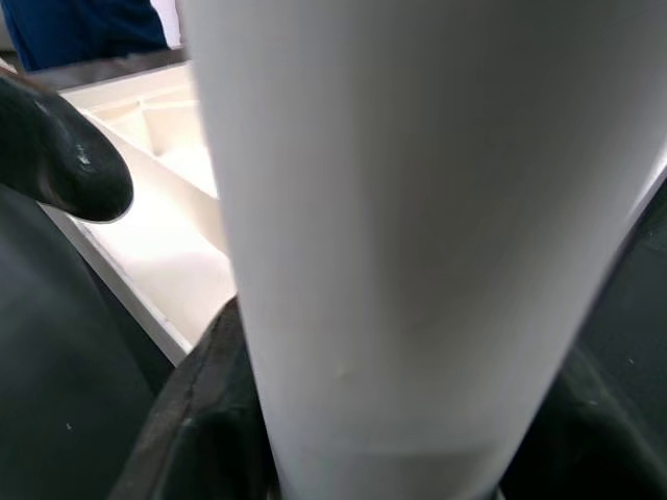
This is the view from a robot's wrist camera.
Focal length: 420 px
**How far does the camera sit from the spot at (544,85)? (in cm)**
4.1cm

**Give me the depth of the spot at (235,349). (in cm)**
6.3cm

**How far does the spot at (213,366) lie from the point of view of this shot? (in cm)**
6.1cm

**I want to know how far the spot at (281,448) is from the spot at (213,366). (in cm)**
1.5cm

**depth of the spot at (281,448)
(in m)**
0.060m

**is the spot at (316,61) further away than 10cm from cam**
Nope

